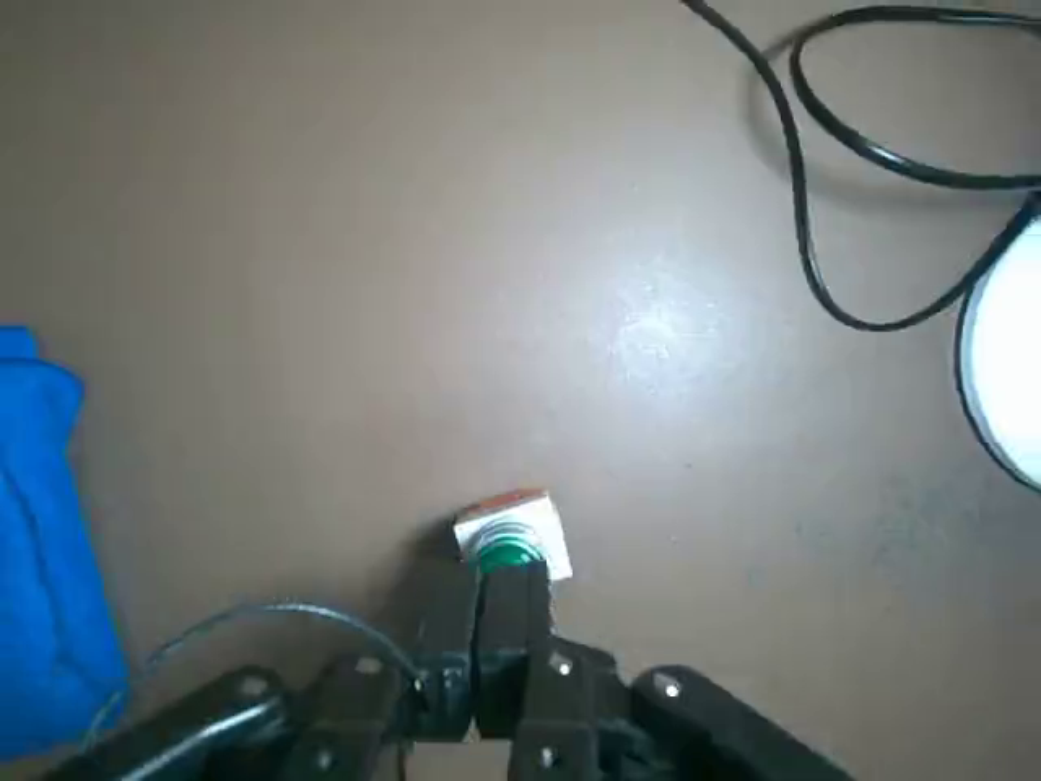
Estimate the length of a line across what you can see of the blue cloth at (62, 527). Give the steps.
Physical size ≈ 15.5 cm
Edges: (62, 370), (62, 741)
Size in pixels = 741 − 370 = 371 px
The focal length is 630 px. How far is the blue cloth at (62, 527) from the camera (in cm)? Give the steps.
Depth = focal length × physical size ÷ size in pixels = 630 × 15.5 ÷ 371 = 26.3 cm
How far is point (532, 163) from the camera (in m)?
0.268
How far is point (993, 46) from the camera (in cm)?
26.6
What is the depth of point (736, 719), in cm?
9.0
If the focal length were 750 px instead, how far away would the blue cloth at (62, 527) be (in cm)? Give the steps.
Depth = focal length × physical size ÷ size in pixels = 750 × 15.5 ÷ 371 = 31.3 cm
